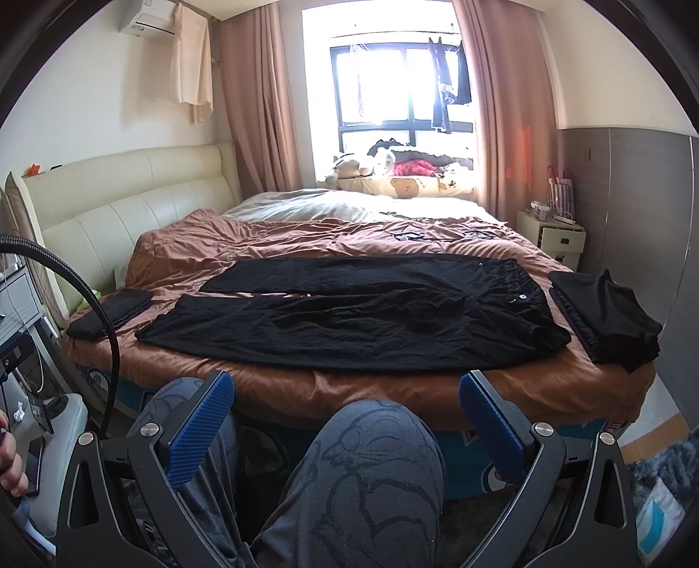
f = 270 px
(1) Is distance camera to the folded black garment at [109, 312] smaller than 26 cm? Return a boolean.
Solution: False
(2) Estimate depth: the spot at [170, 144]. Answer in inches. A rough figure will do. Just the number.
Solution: 46
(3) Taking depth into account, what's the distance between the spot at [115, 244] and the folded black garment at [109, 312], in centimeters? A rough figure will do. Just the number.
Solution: 54
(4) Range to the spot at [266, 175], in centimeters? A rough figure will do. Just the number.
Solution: 160
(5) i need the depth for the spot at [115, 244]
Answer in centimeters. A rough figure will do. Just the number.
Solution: 87
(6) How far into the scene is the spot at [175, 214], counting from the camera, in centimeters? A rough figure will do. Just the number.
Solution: 127
